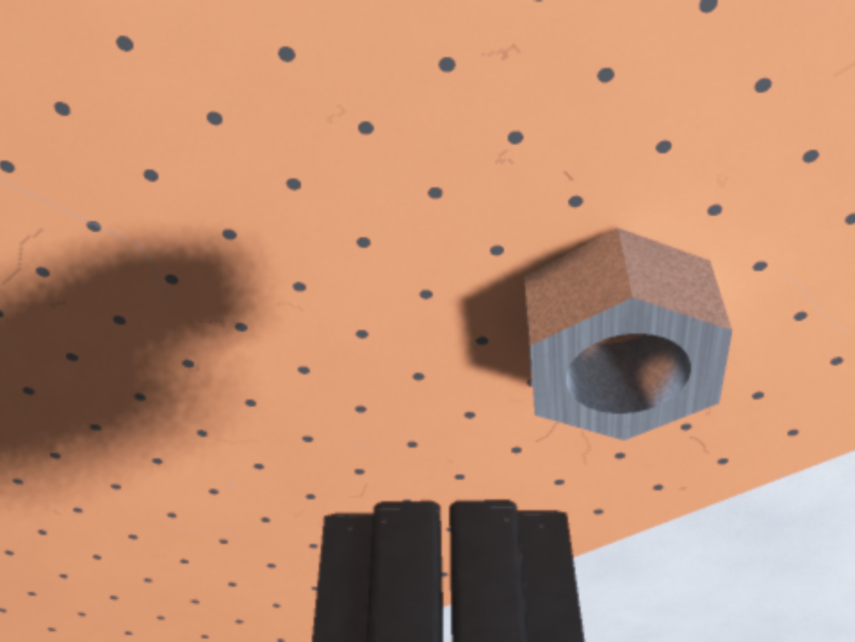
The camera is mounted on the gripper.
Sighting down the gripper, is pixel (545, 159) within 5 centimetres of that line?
yes
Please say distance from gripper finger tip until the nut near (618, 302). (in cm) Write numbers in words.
seven centimetres
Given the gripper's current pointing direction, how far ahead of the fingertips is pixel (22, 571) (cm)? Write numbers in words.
nine centimetres
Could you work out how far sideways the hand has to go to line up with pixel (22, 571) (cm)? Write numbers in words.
left by thirteen centimetres
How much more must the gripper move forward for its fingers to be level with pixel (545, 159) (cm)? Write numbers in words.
eight centimetres
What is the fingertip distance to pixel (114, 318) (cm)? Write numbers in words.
twelve centimetres
